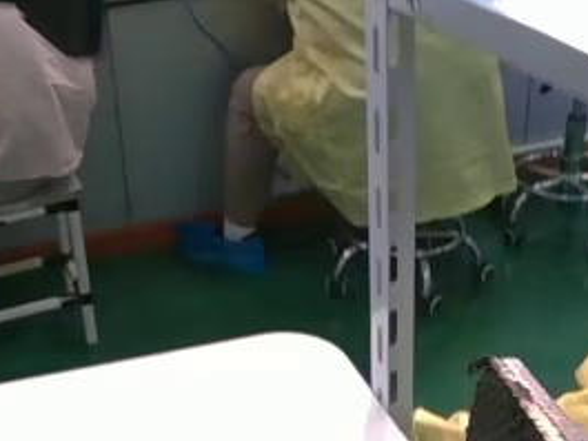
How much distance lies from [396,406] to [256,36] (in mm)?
2033

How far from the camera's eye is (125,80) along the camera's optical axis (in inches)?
100.37

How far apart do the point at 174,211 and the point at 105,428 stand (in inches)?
84.27

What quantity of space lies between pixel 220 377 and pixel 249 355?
0.117 ft

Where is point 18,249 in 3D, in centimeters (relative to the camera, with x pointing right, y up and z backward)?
(-69.7, -6.9, -238.8)

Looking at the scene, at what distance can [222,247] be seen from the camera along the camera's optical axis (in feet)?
8.583

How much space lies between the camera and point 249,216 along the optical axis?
2610 mm

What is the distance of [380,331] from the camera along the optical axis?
2.196 feet

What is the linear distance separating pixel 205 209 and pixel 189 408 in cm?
214.9

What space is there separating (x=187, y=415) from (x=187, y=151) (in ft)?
6.846

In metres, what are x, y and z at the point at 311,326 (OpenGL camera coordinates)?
(0.036, -0.259, -2.376)

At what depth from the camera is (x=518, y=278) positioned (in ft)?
8.496

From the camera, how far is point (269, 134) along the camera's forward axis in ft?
7.993

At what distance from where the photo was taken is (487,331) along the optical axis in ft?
7.742

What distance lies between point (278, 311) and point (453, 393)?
503 mm

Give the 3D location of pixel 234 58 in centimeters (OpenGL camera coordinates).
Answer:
(-16.8, 42.4, -262.5)

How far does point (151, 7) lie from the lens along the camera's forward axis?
2500 millimetres

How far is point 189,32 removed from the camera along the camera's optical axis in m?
2.562
